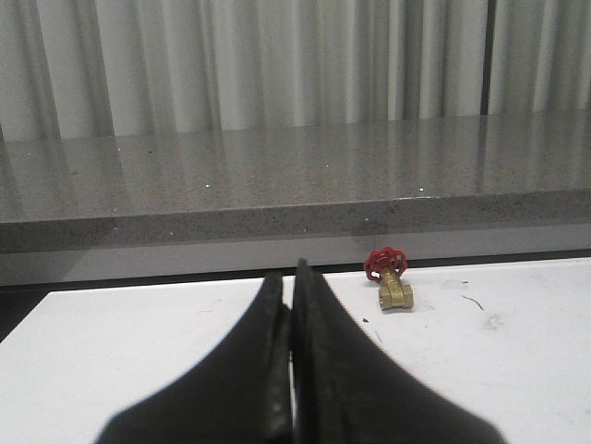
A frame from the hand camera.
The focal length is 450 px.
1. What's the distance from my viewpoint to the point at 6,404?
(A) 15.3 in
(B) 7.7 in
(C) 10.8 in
(A)
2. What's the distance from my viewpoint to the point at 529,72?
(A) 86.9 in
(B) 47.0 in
(B)
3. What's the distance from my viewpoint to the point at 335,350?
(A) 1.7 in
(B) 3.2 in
(B)
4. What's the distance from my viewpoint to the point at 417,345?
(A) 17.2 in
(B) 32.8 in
(A)
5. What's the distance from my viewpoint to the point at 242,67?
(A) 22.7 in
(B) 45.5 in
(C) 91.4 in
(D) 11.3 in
(B)
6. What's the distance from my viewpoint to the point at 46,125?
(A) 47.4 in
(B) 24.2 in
(A)
